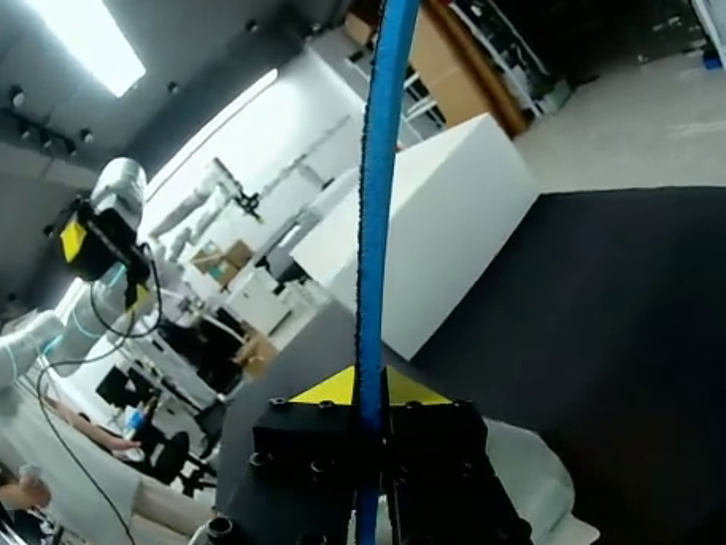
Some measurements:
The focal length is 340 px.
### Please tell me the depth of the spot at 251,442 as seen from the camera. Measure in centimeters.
50.9 centimeters.

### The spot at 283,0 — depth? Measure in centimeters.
378.3 centimeters.

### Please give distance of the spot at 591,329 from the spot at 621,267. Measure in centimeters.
7.1 centimeters.

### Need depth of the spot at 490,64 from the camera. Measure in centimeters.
261.9 centimeters.

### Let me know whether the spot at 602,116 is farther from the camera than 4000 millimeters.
No.

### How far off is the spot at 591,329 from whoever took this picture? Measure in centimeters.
23.3 centimeters.

